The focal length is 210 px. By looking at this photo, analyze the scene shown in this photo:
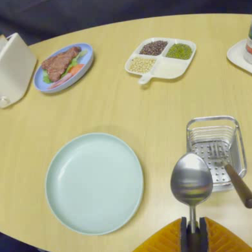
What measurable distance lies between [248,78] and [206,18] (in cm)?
34.8

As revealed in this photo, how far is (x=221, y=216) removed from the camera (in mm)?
269

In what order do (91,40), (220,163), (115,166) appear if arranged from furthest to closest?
1. (91,40)
2. (115,166)
3. (220,163)

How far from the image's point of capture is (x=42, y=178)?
1.423 ft

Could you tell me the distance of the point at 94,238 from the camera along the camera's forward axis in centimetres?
32.4

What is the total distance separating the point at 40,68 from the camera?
0.610 meters

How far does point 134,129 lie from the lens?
41.4 cm

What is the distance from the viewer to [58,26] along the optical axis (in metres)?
0.823

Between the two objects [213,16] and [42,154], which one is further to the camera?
[213,16]

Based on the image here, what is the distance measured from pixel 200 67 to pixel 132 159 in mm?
287

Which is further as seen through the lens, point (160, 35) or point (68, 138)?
point (160, 35)

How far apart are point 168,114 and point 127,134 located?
3.71 inches

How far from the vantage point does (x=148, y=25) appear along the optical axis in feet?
2.087

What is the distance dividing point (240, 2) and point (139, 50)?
494 mm

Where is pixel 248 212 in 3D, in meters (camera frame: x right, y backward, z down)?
(0.177, -0.254, 0.158)

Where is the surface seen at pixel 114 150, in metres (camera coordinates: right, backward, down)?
(-0.022, -0.390, 0.051)

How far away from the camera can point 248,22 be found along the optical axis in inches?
19.85

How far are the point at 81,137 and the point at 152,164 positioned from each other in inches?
6.05

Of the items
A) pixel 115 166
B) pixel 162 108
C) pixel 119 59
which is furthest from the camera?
pixel 119 59

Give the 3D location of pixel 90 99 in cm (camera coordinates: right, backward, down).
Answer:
(-9.1, -50.7, -7.4)

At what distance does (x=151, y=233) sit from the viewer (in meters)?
0.297

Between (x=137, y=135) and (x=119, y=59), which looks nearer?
(x=137, y=135)

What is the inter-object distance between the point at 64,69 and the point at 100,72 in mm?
125
